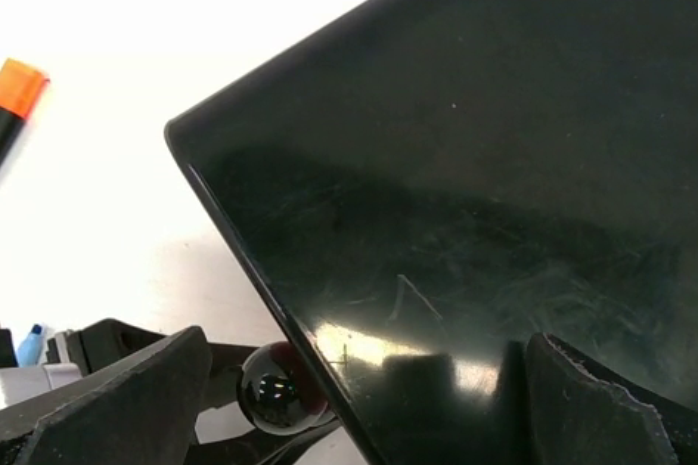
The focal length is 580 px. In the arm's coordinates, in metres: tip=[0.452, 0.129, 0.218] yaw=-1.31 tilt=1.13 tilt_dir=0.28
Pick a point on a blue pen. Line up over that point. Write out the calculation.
Blue pen: at (30, 350)
Where the gripper would land: (369, 352)
Offset right in the picture ≈ -0.215 m
Offset up in the picture ≈ 0.020 m
Picture right, in the arm's axes = (cos(yaw), sin(yaw)) = (cos(-1.31), sin(-1.31)) = (0.258, -0.966)
Picture up, in the arm's axes = (-sin(yaw), cos(yaw)) = (0.966, 0.258)
Move = offset right × picture right + offset up × picture up = -0.215 × (0.258, -0.966) + 0.020 × (0.966, 0.258) = (-0.036, 0.213) m
Target = tip + move = (0.452, 0.129) + (-0.036, 0.213) = (0.416, 0.342) m
Distance to move = √((-0.036)² + 0.213²) = 0.216 m
Lined up already (within 0.02 m)? 0.216 ≥ 0.02, so no
